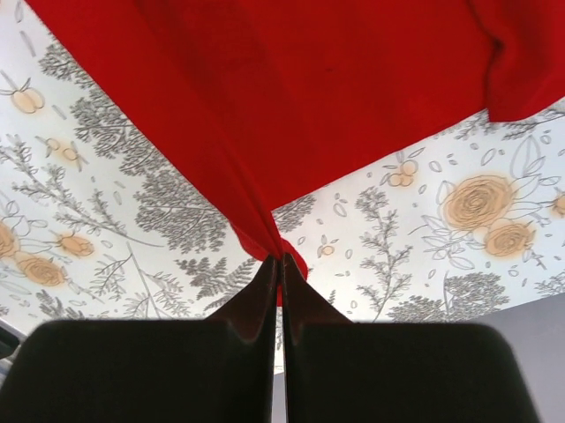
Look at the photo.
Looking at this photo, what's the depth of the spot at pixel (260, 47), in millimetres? 149 mm.
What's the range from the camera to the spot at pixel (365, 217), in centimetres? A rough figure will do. 21 cm.
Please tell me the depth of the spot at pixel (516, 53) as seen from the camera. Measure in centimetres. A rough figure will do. 14 cm.
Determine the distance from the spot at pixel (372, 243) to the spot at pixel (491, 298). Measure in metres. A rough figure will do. 0.11 m.
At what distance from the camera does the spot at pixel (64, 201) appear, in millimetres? 200 mm.
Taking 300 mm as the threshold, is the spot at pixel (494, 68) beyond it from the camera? No.
